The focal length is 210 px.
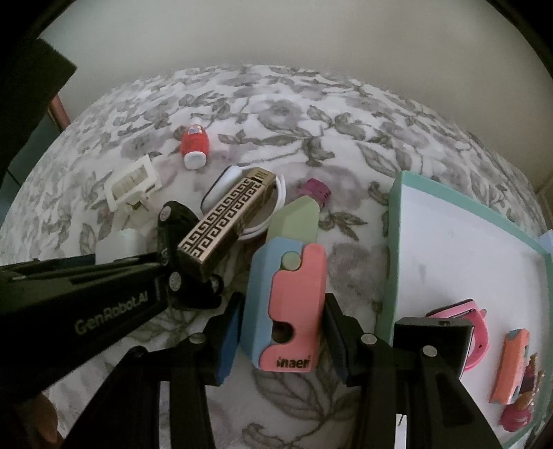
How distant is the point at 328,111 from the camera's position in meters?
0.218

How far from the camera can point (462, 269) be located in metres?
0.126

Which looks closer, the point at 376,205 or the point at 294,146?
the point at 376,205

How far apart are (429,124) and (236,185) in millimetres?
312

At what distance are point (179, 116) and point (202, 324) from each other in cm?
26.3

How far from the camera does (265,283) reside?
0.104m

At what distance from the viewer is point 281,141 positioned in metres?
0.189

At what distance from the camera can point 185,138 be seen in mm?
173

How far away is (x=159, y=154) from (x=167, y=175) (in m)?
0.044

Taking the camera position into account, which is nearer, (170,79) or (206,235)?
(206,235)

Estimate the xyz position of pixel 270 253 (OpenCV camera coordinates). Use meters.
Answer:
(-0.005, 0.005, 0.110)

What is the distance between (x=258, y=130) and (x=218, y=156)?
53 mm

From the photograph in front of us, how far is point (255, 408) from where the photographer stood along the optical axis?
0.096 metres

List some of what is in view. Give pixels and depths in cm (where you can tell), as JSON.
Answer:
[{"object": "pink watch", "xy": [479, 332]}, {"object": "blue-and-pink block", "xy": [289, 307], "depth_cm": 10.0}, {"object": "teal-rimmed tray", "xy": [394, 221], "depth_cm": 12.7}]

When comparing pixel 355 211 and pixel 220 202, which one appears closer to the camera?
pixel 220 202

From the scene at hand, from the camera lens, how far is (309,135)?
0.195 m

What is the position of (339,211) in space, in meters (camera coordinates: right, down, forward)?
(0.044, -0.024, 0.153)

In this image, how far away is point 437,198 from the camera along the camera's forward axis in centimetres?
13.9
